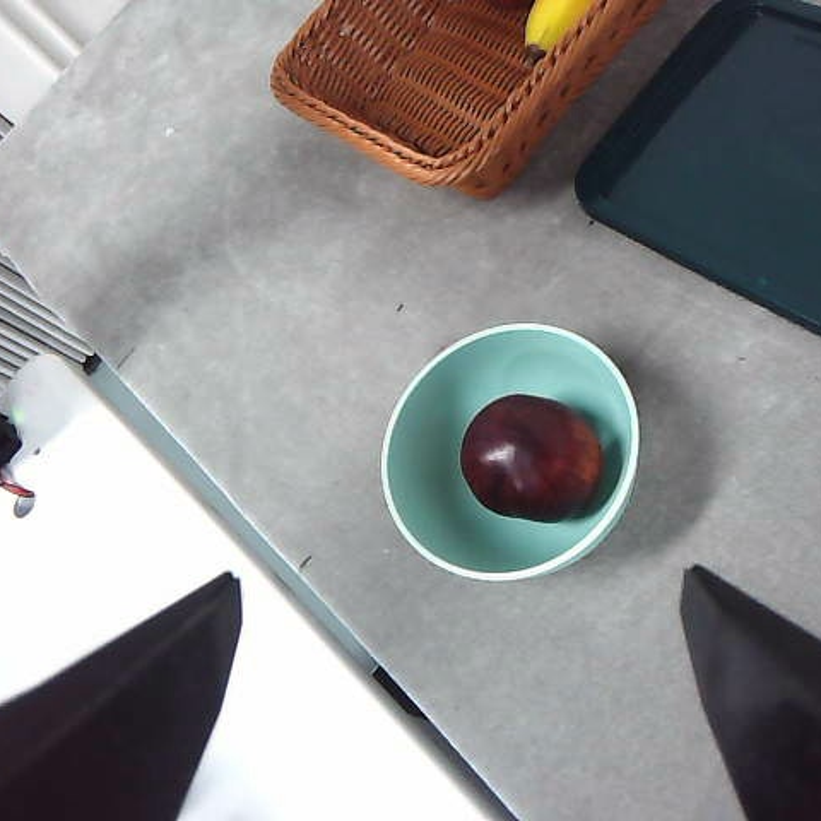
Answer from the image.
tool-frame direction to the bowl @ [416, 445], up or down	down
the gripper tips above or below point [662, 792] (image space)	above
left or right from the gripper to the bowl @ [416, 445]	left
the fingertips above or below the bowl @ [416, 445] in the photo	below
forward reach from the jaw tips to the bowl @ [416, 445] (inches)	9
